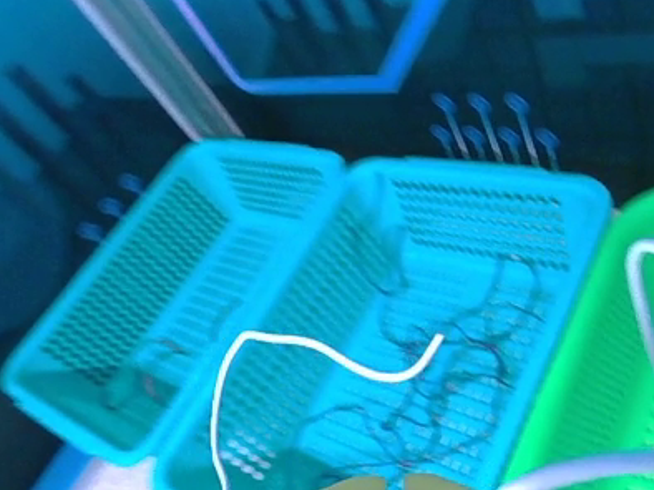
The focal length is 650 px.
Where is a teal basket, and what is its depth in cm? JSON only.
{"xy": [98, 372], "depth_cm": 72.2}
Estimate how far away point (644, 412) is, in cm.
47.6
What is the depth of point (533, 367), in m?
0.420
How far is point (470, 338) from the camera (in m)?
0.576
